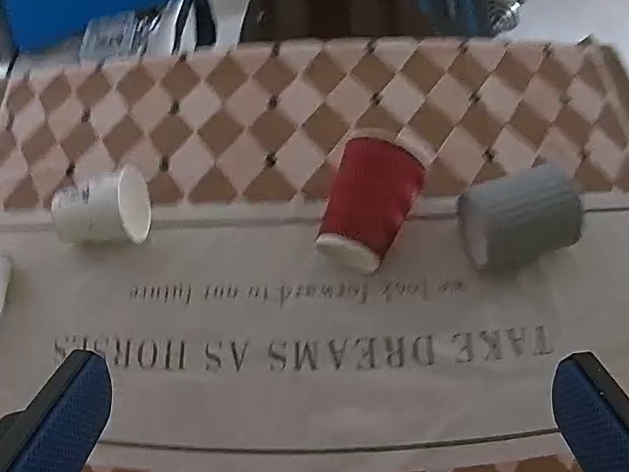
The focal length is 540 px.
- If the robot picked up the red cup at (370, 204), would it need to carry it left or right to reach the grey ribbed cup at (519, 217)?
- Right.
- Considering the gripper fingers open to 0.16 metres, is the red cup at (370, 204) narrow enough to fit between them? True or false?
- True.
